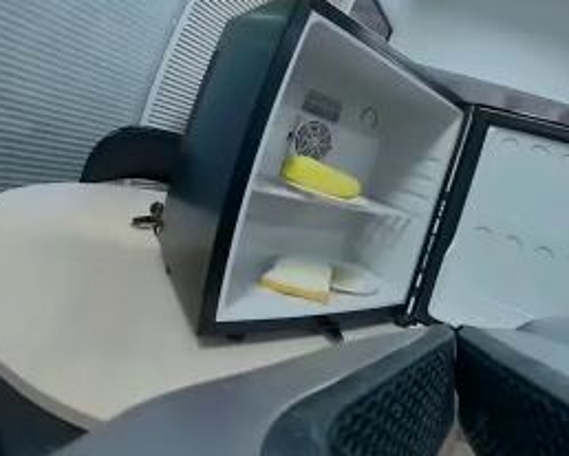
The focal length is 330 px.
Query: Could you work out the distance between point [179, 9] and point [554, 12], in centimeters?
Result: approx 280 cm
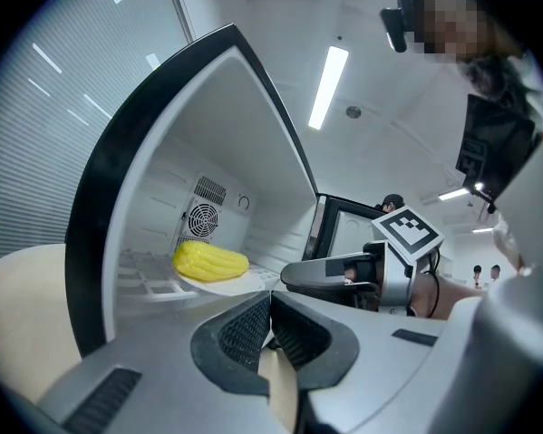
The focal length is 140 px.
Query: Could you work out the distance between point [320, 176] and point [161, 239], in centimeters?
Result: approx 285 cm
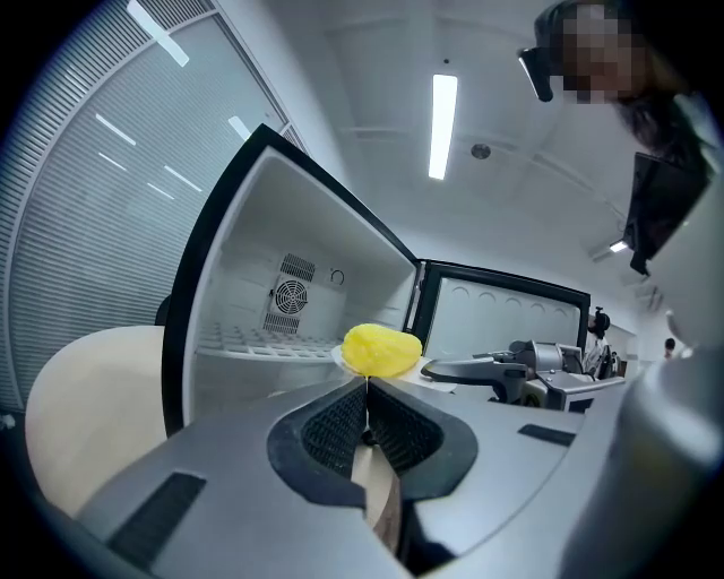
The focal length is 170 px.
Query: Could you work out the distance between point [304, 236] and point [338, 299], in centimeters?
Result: approx 20 cm
